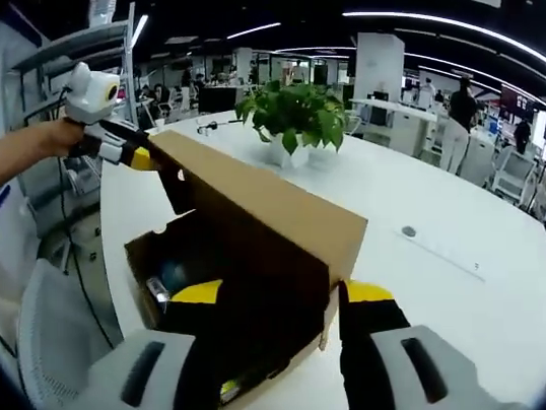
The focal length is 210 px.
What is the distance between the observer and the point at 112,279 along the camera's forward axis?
0.33 meters

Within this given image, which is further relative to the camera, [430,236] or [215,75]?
[215,75]

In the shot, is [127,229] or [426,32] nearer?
[127,229]

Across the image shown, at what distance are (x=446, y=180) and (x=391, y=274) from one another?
24.24 inches

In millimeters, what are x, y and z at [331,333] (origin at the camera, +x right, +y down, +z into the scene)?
(84, 194, 270)

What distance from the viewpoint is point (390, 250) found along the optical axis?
40.2 cm

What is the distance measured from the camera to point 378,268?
366 millimetres

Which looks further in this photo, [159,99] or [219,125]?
[159,99]

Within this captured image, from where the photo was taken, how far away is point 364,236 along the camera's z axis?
1.445ft

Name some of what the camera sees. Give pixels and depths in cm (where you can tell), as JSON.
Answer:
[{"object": "potted green plant", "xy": [296, 117], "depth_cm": 58.7}, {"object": "brown cardboard shoe box", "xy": [143, 259], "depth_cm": 32.5}, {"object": "lid", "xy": [260, 203]}]

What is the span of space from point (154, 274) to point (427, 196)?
0.77m

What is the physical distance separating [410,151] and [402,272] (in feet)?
9.56

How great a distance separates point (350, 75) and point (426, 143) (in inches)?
139.89

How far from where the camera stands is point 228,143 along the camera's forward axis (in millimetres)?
964

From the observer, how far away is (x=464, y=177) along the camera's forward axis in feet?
6.26

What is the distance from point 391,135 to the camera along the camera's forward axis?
2679 millimetres

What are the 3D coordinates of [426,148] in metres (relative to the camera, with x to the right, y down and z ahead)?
(2.255, -0.789, 2.470)

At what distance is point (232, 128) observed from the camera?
1202mm
